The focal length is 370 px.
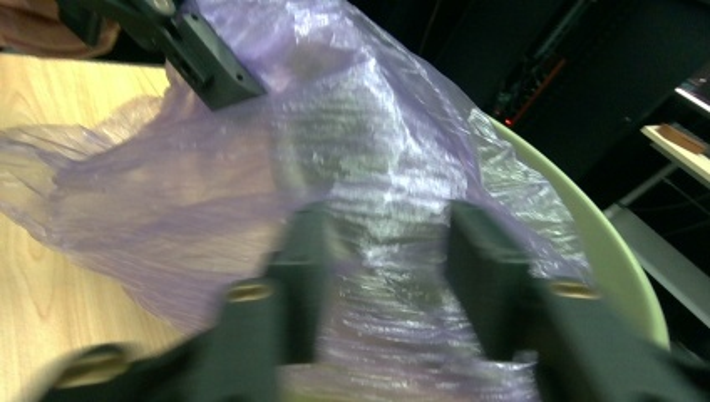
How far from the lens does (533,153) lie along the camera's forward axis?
26.5 cm

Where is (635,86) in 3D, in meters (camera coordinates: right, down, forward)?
(1.060, -0.433, 1.361)

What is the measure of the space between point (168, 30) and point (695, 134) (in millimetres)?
1915

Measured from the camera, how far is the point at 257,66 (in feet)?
0.48

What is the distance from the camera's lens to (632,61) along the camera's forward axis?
1393 mm

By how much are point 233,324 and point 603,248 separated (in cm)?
24.2

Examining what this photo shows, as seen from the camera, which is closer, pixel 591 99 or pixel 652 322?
pixel 652 322

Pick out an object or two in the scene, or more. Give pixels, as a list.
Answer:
- crinkled film (377, 208)

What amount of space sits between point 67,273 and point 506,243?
30.7 cm

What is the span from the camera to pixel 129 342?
0.25m

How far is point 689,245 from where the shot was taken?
1.57 m

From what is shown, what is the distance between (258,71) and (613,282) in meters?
0.22

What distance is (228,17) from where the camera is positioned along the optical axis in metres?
0.14

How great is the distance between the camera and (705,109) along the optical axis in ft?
4.50

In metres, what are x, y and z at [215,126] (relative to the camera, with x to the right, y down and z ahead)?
(-0.058, -0.031, 0.152)

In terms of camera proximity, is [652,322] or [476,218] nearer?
[476,218]

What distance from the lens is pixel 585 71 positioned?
5.191 ft
